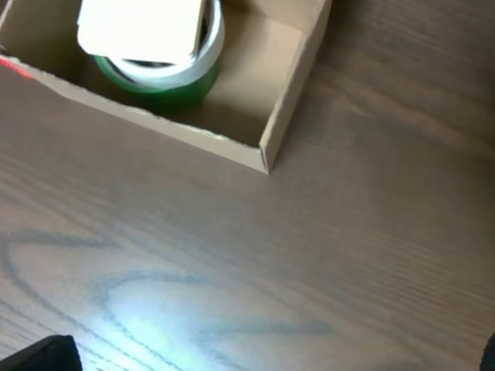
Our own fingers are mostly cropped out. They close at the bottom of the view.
up/down move to align with the box near <276, 11> (tool frame): 78 mm up
estimated depth of the box near <276, 11>: 350 mm
